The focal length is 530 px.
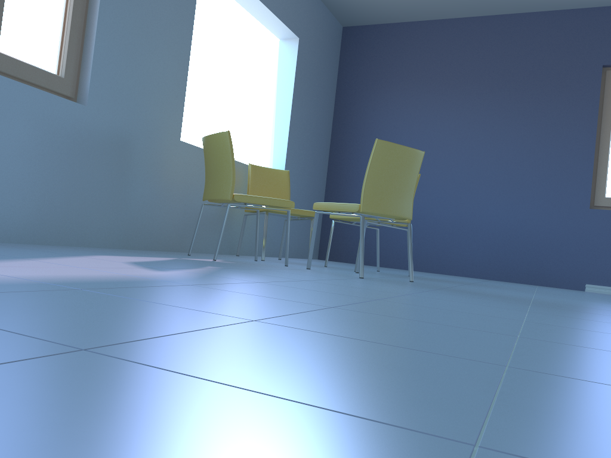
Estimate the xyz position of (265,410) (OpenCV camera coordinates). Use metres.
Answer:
(-0.03, 0.14, 0.41)

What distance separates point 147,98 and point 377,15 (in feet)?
10.2

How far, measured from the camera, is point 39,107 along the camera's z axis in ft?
7.97

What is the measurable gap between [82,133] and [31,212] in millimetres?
482

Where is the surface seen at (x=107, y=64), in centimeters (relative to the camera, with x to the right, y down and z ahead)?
(-104, -86, 277)

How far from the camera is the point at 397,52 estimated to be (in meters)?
5.38

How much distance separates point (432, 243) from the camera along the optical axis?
5098 mm

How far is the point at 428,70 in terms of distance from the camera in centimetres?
524

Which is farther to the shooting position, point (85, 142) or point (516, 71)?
point (516, 71)

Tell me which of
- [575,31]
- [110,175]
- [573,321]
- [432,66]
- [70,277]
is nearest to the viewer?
[70,277]

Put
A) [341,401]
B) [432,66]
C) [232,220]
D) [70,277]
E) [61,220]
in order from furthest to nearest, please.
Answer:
[432,66] → [232,220] → [61,220] → [70,277] → [341,401]

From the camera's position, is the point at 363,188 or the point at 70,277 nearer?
the point at 70,277

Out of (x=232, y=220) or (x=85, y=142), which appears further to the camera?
(x=232, y=220)

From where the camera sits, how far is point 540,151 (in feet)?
15.6

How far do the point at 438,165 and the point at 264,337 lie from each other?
4.67m

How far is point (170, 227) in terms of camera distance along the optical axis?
11.0ft

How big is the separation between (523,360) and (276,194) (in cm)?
332

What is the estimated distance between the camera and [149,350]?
0.57 metres

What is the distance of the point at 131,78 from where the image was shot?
2939 mm

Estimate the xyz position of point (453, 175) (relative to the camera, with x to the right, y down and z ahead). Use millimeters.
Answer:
(1419, -517, 5065)

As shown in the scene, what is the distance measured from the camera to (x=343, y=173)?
18.1ft

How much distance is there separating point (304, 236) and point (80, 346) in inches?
183

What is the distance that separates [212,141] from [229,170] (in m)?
0.22
